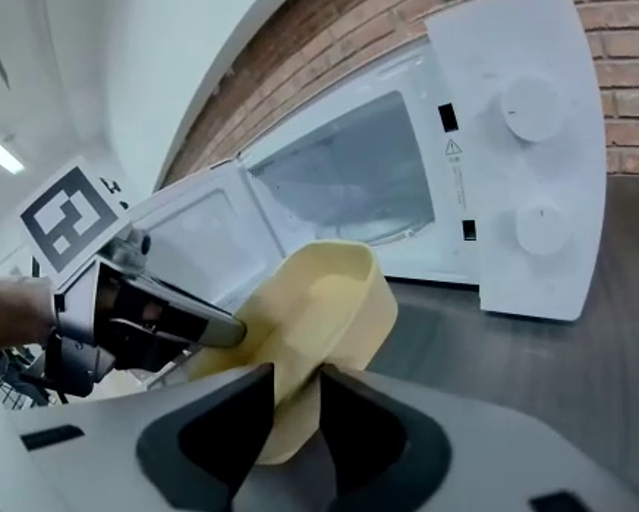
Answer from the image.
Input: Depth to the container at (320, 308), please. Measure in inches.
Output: Roughly 7.1 in.
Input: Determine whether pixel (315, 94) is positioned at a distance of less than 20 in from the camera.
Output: Yes.
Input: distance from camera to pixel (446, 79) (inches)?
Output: Roughly 5.3 in.
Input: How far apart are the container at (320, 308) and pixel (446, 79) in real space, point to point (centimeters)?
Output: Roughly 20.8 cm.
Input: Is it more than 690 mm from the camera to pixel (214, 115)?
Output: Yes.
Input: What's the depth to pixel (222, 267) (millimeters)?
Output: Roughly 354 mm.
